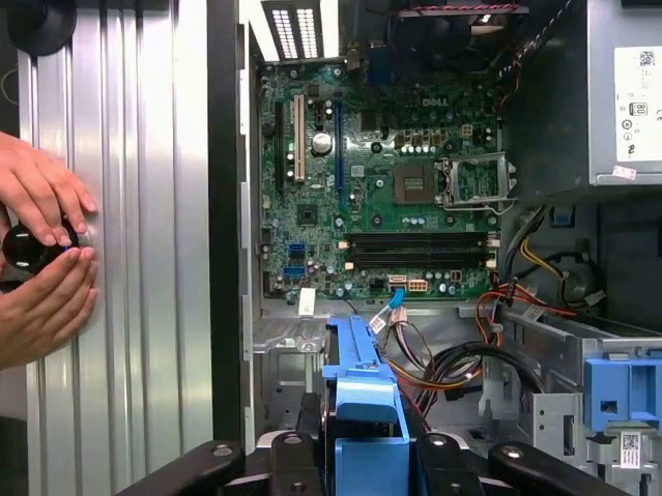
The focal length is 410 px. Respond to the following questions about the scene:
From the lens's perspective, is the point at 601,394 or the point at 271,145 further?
the point at 271,145

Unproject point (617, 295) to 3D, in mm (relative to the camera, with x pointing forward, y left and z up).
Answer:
(391, -277, -46)

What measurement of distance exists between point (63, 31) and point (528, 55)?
477mm

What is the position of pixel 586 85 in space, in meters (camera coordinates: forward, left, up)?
(0.280, -0.175, 0.111)

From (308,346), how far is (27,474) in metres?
0.41

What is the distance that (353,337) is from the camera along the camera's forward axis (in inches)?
7.35

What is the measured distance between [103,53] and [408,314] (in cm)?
43.6

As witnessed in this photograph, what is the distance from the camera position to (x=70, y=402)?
44.4 cm

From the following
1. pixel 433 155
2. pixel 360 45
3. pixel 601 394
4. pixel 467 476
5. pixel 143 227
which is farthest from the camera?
pixel 143 227

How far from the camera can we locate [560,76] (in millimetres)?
311

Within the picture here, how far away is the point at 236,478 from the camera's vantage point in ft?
0.32

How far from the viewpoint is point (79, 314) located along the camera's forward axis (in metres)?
0.43

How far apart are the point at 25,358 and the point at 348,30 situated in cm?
46.3

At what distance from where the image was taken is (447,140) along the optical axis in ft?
1.37

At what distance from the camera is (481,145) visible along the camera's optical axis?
16.39 inches

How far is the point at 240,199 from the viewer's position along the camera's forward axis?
0.897ft

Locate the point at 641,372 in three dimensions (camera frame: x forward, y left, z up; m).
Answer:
(0.267, -0.206, -0.082)

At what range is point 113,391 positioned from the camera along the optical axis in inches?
17.63

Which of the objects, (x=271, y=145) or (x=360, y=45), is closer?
(x=360, y=45)

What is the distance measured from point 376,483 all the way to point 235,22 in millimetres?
278

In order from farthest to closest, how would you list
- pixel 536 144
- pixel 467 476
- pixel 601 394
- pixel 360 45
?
pixel 360 45 > pixel 536 144 > pixel 601 394 > pixel 467 476

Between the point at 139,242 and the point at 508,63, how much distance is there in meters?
0.42

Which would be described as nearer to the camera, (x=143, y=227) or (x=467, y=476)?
(x=467, y=476)
